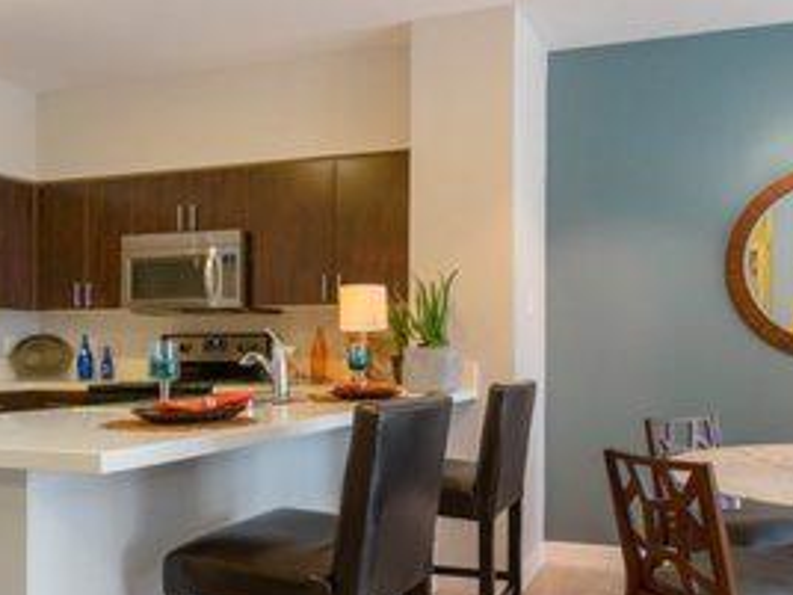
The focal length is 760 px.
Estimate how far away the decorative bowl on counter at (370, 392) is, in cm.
266.7
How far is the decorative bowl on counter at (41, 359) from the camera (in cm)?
475.4
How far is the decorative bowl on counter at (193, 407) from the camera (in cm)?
178.4
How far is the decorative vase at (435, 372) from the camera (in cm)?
329.5
